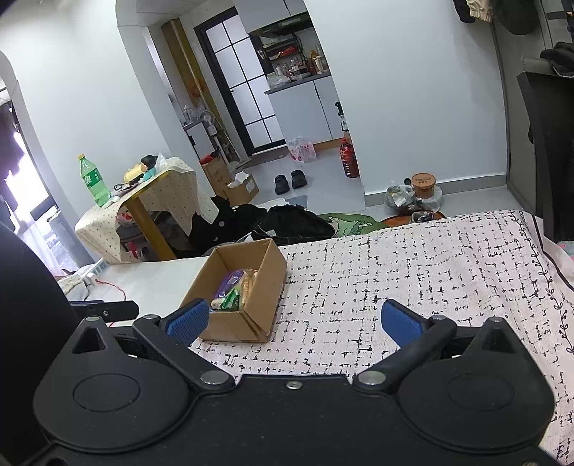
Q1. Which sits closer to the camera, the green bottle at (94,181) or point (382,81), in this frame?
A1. green bottle at (94,181)

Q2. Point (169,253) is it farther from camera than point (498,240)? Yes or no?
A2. yes

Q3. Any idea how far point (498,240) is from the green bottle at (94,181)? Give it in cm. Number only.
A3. 131

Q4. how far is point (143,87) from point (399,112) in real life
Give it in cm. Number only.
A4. 159

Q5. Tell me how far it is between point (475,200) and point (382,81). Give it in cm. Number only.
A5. 81

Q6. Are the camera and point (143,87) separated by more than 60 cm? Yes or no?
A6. yes

